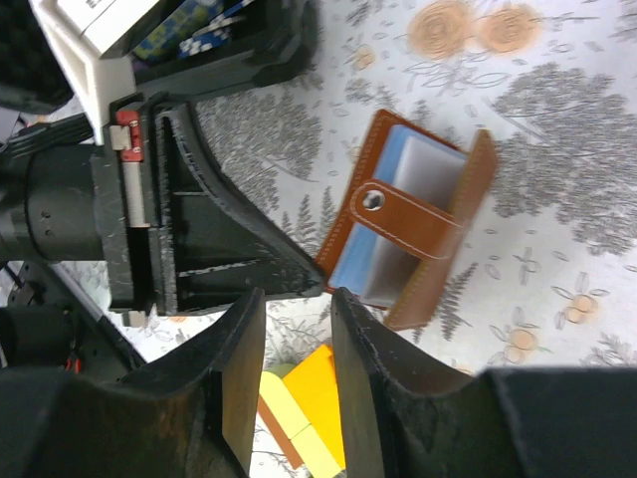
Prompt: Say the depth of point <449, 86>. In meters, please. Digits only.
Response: 0.275

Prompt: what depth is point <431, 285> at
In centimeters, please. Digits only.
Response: 22.8

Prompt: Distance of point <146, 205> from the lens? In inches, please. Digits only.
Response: 6.9

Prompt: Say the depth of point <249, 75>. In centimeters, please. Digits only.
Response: 30.6

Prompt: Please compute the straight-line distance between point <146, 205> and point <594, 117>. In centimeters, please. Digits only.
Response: 23.6

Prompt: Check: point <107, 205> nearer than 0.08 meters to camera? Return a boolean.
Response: False

